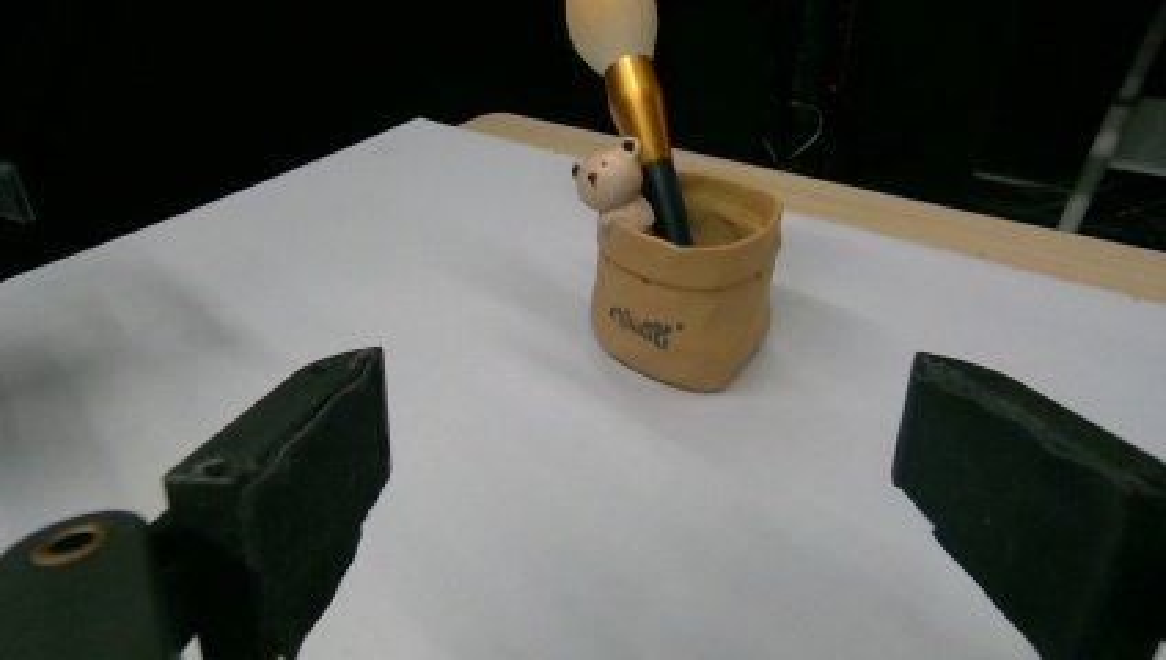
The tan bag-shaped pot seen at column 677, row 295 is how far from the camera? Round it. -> about 0.24 m
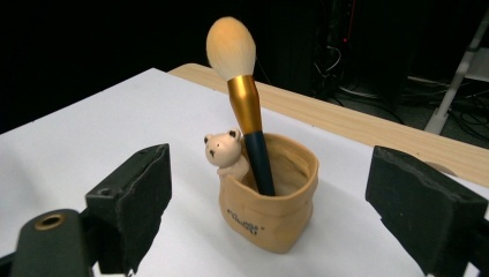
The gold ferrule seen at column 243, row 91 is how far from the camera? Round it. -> about 0.20 m
